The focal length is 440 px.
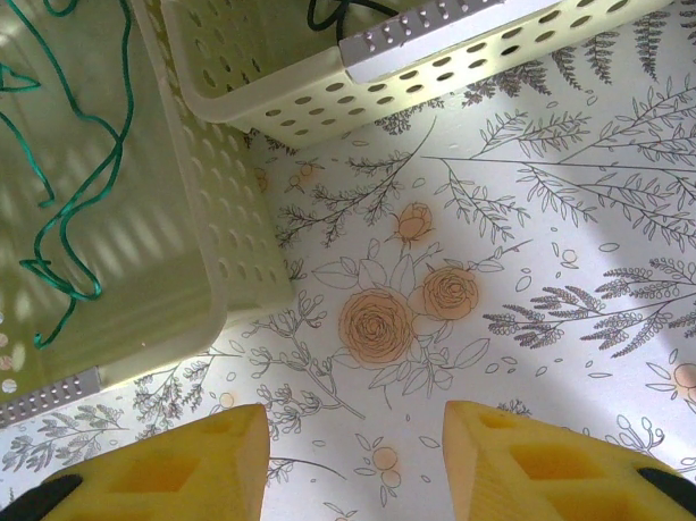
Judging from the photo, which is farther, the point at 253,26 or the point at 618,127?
the point at 253,26

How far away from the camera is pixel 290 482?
235 mm

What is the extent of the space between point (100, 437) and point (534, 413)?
0.255 m

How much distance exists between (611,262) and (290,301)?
0.155 meters

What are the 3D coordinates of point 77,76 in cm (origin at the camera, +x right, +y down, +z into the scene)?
(-18.5, -12.6, 29.9)

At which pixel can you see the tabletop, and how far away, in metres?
[529, 268], 0.205 metres

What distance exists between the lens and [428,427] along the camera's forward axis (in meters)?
0.215

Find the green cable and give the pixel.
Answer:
(111, 132)

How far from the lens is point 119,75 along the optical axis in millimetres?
287

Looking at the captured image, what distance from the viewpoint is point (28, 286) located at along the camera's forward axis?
0.300 meters

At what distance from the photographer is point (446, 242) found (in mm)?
218

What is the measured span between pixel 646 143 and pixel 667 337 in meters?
0.085

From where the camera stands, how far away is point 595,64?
0.660 ft

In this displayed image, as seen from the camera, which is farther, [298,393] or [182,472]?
[298,393]

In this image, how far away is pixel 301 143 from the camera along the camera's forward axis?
0.765 feet

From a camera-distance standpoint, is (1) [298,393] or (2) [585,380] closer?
(2) [585,380]

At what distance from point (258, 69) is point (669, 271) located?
219 millimetres

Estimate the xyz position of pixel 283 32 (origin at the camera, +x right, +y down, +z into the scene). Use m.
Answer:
(-0.037, -0.129, 0.249)

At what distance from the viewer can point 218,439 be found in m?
0.075
